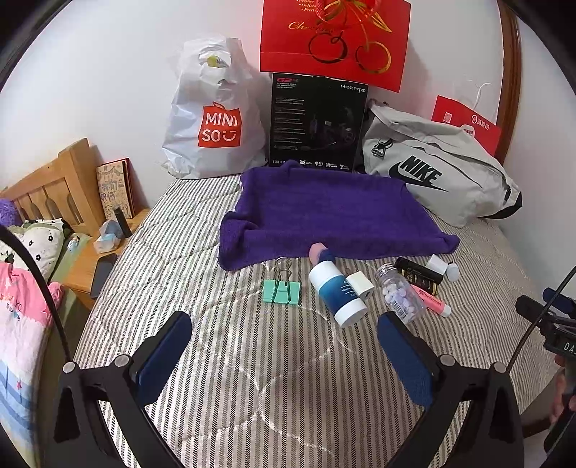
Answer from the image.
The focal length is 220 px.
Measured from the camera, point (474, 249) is 344 mm away.
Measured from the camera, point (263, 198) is 396 mm away.
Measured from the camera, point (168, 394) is 164 mm away.
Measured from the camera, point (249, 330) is 226 mm away.
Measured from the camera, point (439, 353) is 198 mm away.
